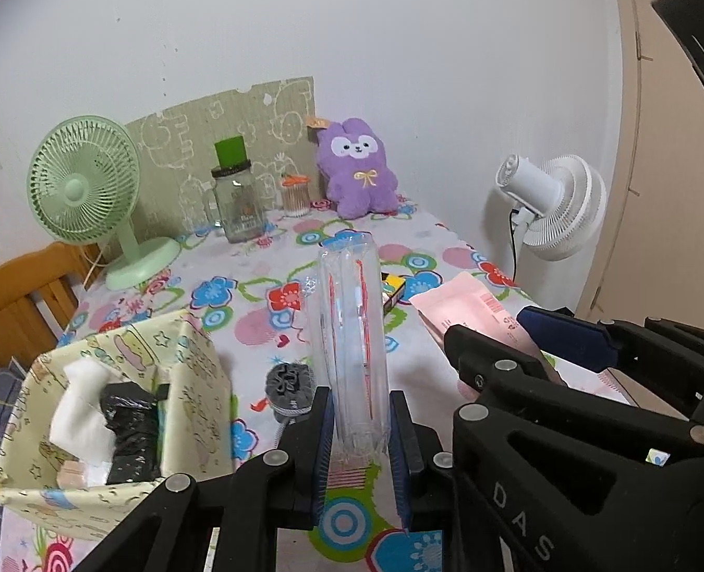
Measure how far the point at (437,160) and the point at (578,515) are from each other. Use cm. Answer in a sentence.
A straight line from the point at (437,160) to the point at (578,515) would be 80.4 centimetres long.
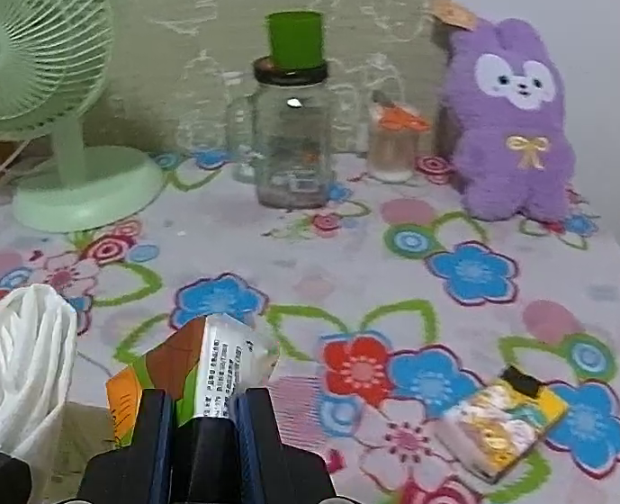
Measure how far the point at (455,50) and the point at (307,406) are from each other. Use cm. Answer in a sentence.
A straight line from the point at (455,50) to the point at (307,406) would be 41.0 centimetres long.
